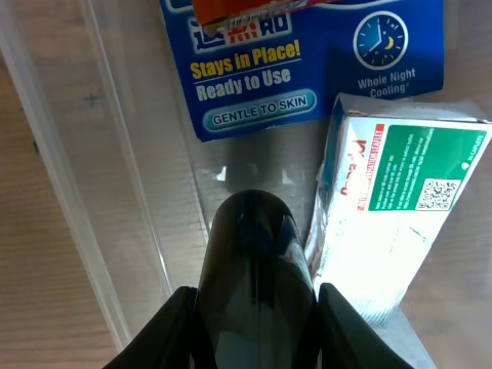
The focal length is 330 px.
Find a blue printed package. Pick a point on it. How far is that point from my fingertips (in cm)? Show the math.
Where the fingertips would meet: at (242, 303), depth ≈ 9.5 cm
Blue printed package: at (267, 72), depth ≈ 12.3 cm
Ahead = object depth - fingertip depth = 12.3 - 9.5 = 2.8 cm
Right of the fingertips ≈ 0.9 cm
Down from the fingertips ≈ -7.6 cm
Distance = sqrt(ahead^2 + right^2 + down^2) = sqrt(2.8^2 + 0.9^2 + (-7.6)^2) = 8.1 cm
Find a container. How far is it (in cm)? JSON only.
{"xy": [144, 180], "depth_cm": 17.4}
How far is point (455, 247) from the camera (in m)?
0.188
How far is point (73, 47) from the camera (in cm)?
15.2
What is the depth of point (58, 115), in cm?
16.2
